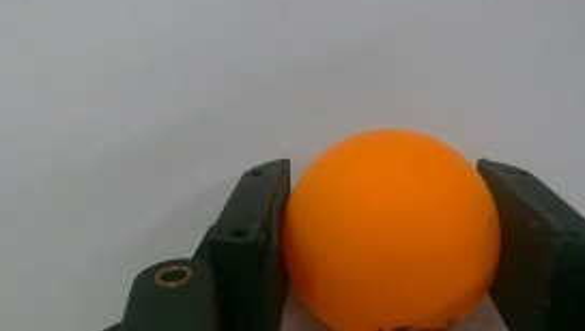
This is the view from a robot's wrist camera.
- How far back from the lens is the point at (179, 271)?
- 7.5 cm
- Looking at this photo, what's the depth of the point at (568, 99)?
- 12.8 cm
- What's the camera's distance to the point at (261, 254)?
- 7.5 cm
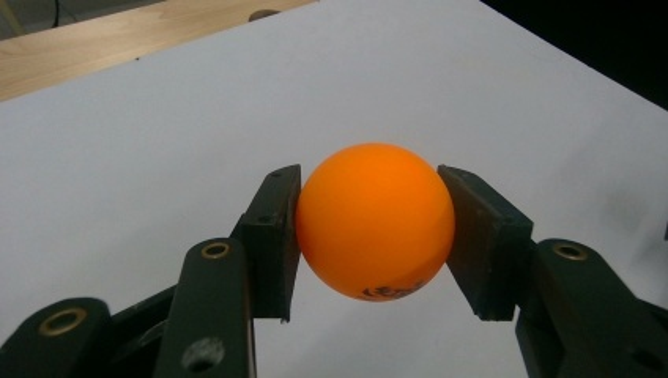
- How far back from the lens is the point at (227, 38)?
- 31.2 cm
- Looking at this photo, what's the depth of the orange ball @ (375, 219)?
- 7.9 cm
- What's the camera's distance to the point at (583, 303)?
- 5.7 cm
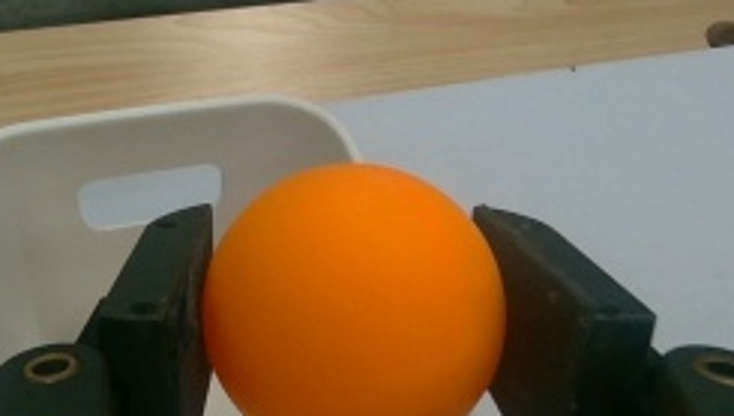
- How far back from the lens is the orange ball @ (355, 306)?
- 8.0 cm
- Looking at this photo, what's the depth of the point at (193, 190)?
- 27.0 cm
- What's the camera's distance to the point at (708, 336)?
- 27.5 cm
